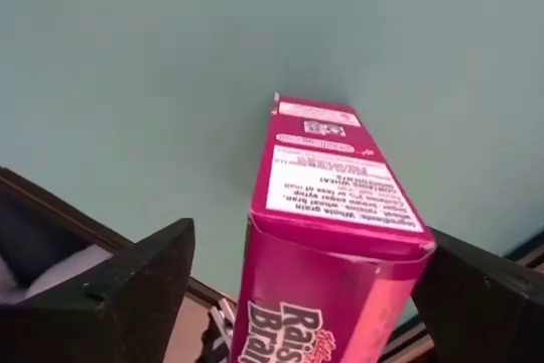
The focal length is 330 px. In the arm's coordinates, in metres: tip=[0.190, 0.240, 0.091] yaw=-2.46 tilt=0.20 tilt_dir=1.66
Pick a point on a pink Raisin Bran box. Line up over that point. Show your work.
Pink Raisin Bran box: at (328, 237)
Going straight down, the gripper lands at: (302, 237)
Gap right in the picture ~ 0.005 m
Gap up in the picture ~ 0.024 m
Picture right, in the arm's axes = (cos(yaw), sin(yaw)) = (cos(-2.46), sin(-2.46)) = (-0.777, -0.630)
Picture up, in the arm's axes = (-sin(yaw), cos(yaw)) = (0.630, -0.777)
Move = gap right * picture right + gap up * picture up = 0.005 * (-0.777, -0.630) + 0.024 * (0.630, -0.777) = (0.011, -0.022) m
Target = tip + move = (0.190, 0.240) + (0.011, -0.022) = (0.201, 0.218) m
Length of the move = sqrt(0.011**2 + (-0.022)**2) = 0.025 m
Lined up before the move (within 0.02 m)? 0.025 >= 0.02, so no
